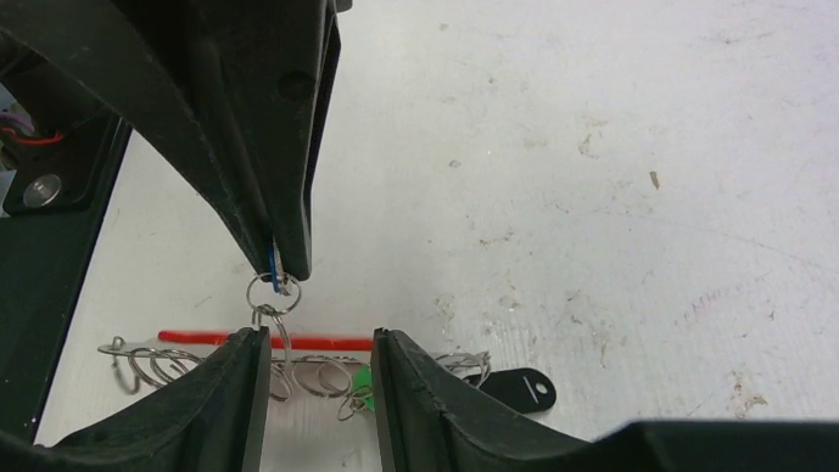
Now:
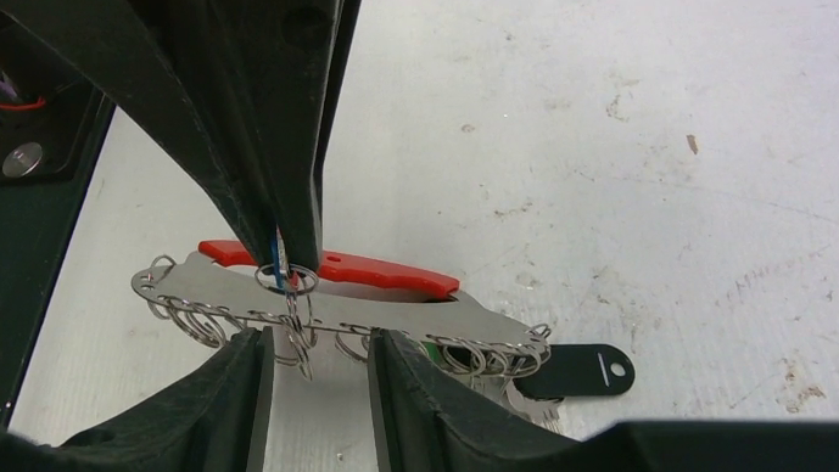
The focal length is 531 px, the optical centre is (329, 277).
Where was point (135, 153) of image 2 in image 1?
[148, 186]
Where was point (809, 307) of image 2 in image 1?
[754, 325]
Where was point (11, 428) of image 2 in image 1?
[37, 442]
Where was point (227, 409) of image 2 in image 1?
on the gripper
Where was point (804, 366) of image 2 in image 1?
[750, 378]
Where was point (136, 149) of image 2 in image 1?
[149, 181]
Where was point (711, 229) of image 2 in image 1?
[671, 256]
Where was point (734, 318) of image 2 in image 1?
[691, 335]
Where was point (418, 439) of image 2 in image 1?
on the gripper
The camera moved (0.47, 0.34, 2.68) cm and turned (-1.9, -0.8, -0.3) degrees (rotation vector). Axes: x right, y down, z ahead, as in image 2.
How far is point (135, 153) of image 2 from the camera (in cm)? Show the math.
Same point in image 1: (148, 186)
Lens distortion: small
Without the rotation = (148, 186) rotated by (1.9, 0.8, 0.3) degrees = (156, 167)
Parallax in x = 156 - 135 = 21 px
Pixels from centre = 156 - 329 = -173 px
Depth = (focal length * move right - pixels from centre * move ahead) / parallax = (531 * 0.47 - (-173) * 2.68) / 21 = (249.57 - (-463.64)) / 21 = 713.21 / 21 = 34.0 cm
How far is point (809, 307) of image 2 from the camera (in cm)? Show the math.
Same point in image 1: (754, 325)
Lens distortion: small
Without the rotation = (754, 325) rotated by (1.9, 0.8, 0.3) degrees = (765, 310)
Parallax in x = 765 - 809 = -44 px
Pixels from centre = 765 - 329 = 436 px
Depth = (focal length * move right - pixels from centre * move ahead) / parallax = (531 * 0.47 - 436 * 2.68) / (-44) = (249.57 - 1168.48) / (-44) = -918.91 / (-44) = 20.9 cm
